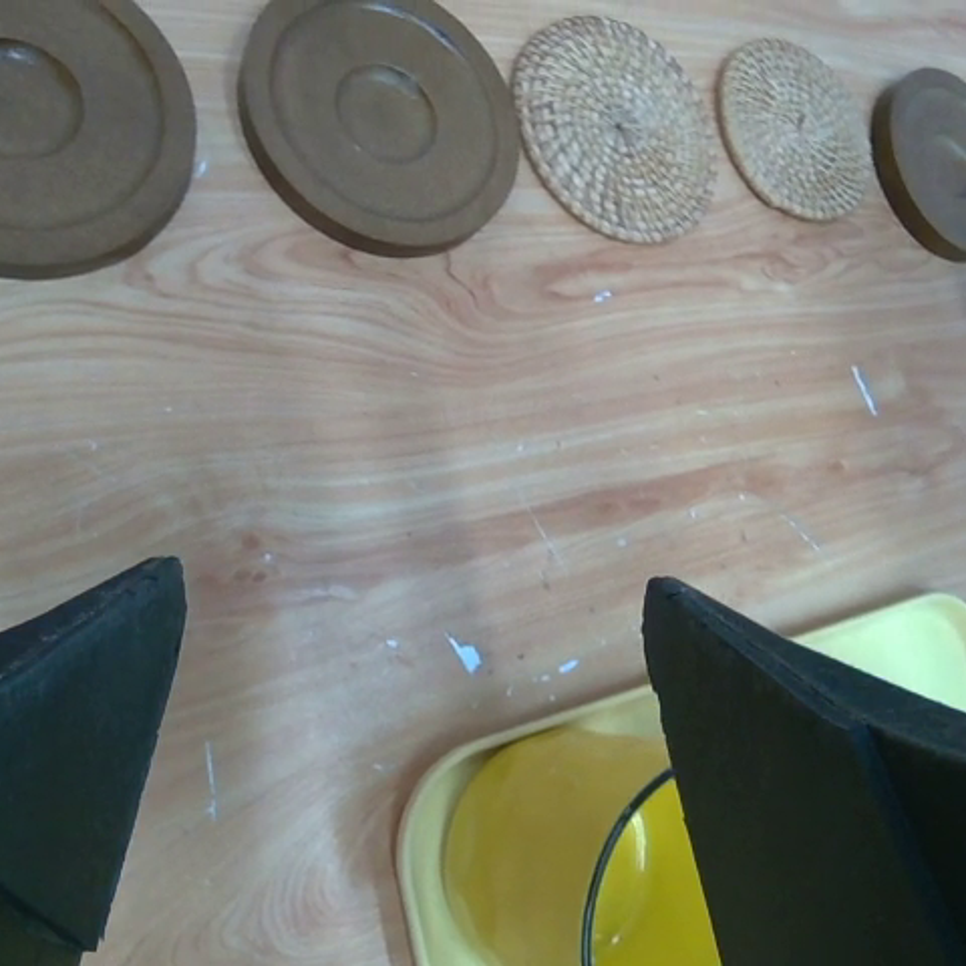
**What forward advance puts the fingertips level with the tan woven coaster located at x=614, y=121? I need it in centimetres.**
26.2 centimetres.

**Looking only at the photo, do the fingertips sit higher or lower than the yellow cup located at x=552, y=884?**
The fingertips are higher in the photo.

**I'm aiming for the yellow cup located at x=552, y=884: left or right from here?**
Easy: right.

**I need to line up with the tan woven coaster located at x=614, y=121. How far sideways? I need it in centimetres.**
My estimate is 8.2 centimetres to the right.

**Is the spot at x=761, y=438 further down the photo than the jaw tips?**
No.

